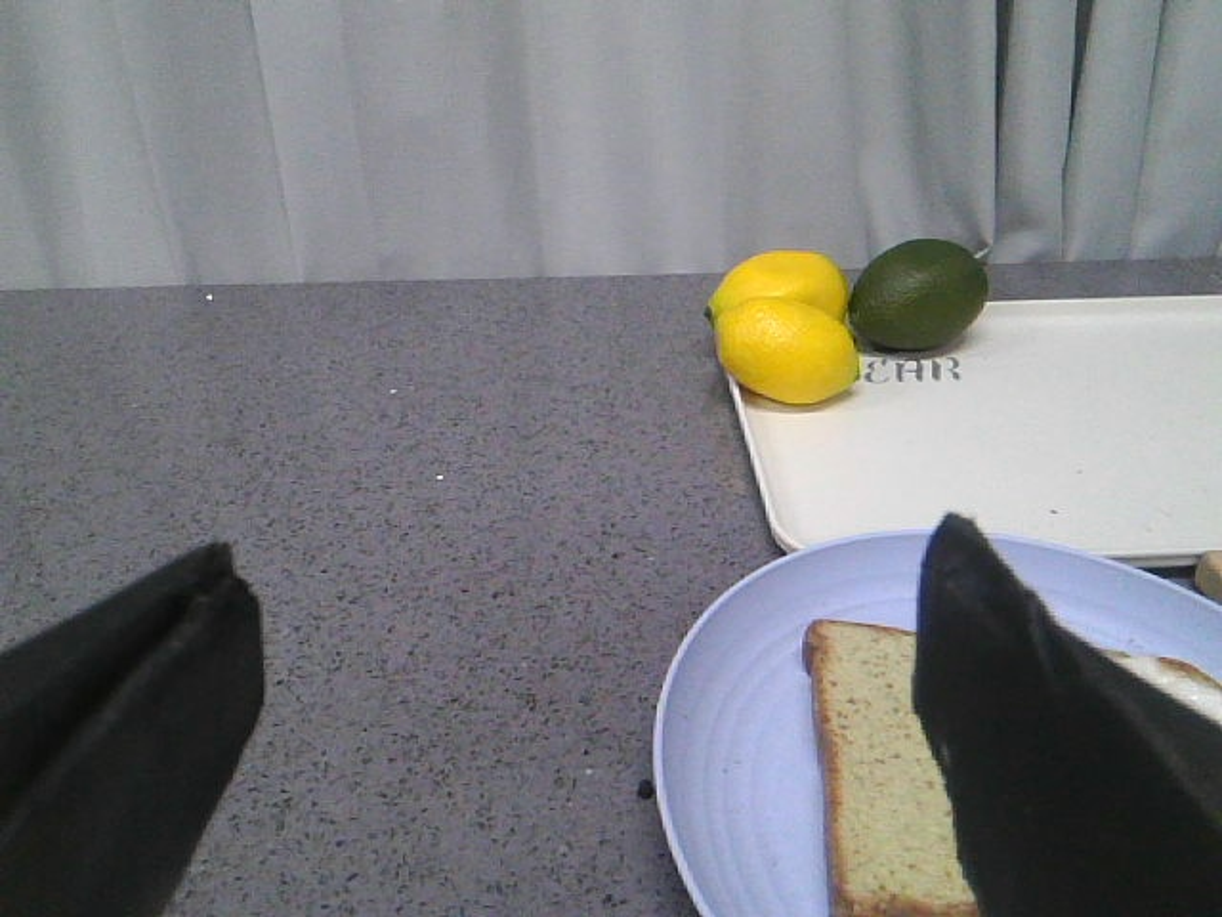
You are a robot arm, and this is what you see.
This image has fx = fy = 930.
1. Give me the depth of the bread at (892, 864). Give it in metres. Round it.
0.26 m
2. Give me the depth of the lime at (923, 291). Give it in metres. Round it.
0.55 m
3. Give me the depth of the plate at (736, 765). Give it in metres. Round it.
0.31 m
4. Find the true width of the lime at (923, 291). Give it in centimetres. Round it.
8 cm
